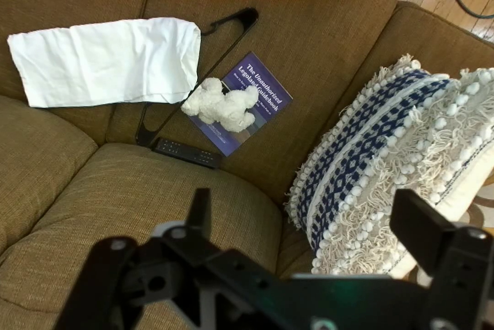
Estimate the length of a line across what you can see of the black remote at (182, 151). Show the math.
True size: about 18.3 cm
Endpoints: (155, 144), (219, 162)
Apparent size = sqrt((219 - 155)^2 + (162 - 144)^2) = 66 px
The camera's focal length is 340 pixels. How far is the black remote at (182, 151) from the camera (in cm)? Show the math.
Depth = focal length * true size / apparent size = 340 * 18.3 / 66 = 94.3 cm
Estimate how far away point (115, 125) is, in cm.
93.2
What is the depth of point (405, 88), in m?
0.66
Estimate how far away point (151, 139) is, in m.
0.93
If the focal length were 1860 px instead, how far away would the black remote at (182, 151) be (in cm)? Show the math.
Depth = focal length * true size / apparent size = 1860 * 18.3 / 66 = 515.7 cm
